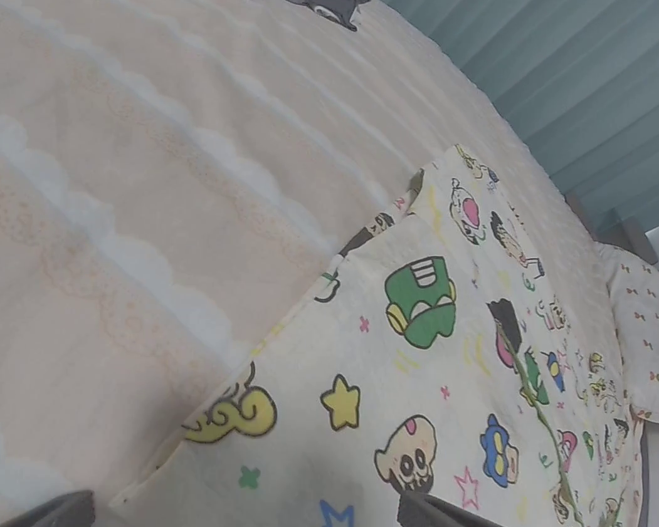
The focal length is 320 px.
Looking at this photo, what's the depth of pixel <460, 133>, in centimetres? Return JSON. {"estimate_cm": 47.5}
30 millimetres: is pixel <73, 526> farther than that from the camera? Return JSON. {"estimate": true}
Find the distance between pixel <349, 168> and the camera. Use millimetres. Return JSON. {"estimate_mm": 217}
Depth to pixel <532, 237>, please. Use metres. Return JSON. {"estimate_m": 0.457}
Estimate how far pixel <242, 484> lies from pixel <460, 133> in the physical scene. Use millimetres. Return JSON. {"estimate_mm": 518}
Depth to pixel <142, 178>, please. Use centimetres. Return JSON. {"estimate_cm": 12.0}
